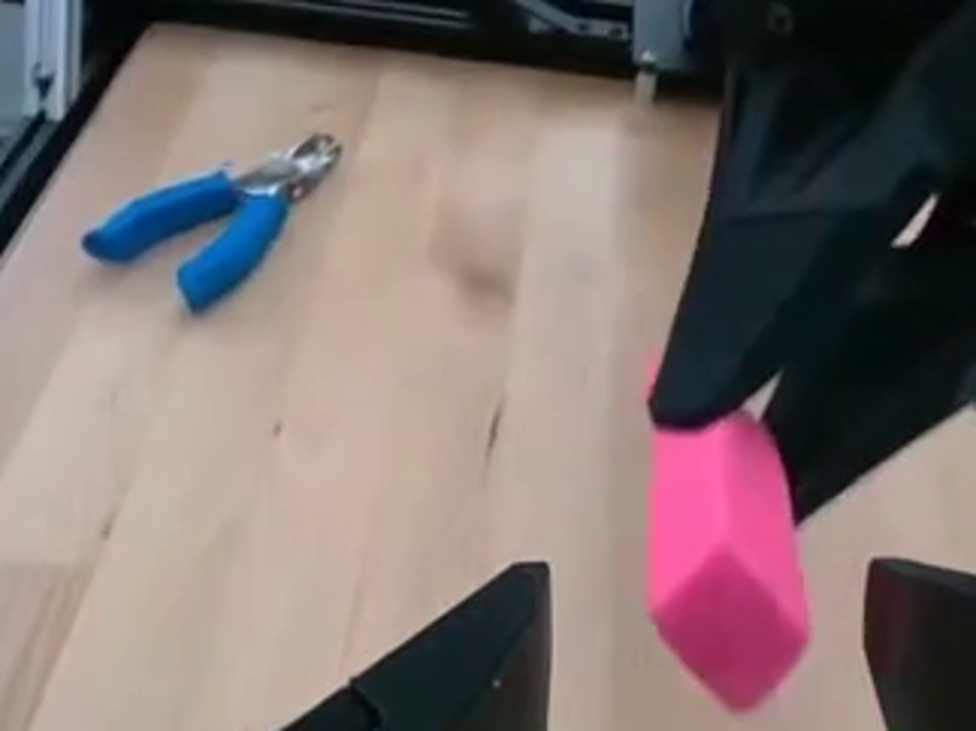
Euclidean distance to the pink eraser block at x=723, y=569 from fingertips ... 5 millimetres
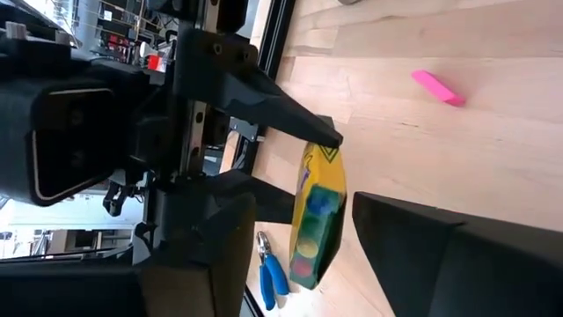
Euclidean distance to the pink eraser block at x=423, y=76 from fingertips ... 243 millimetres
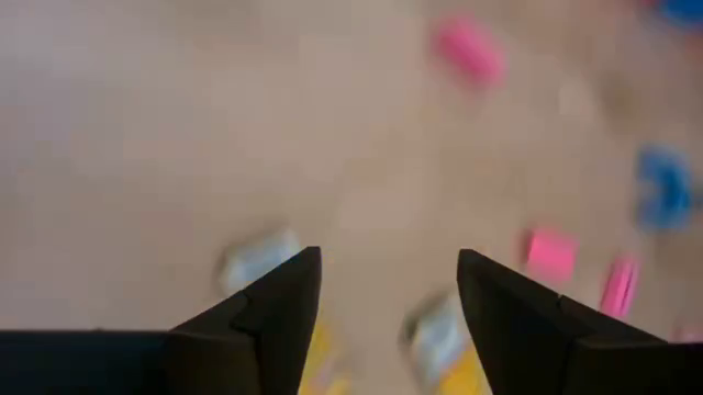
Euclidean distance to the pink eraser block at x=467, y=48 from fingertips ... 195 millimetres
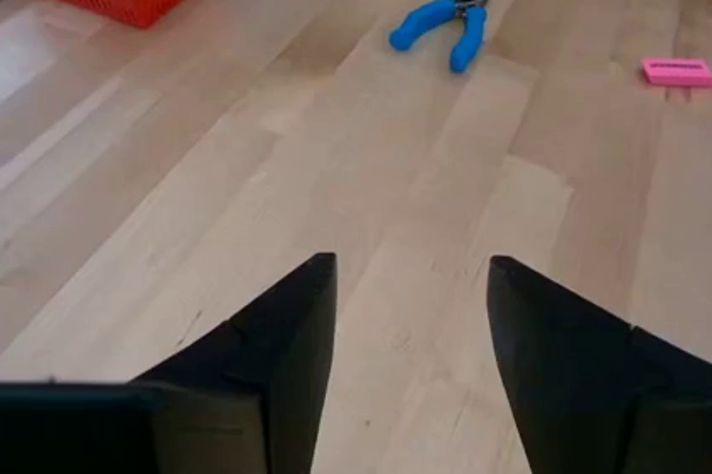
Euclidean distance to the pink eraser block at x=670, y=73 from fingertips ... 405 millimetres
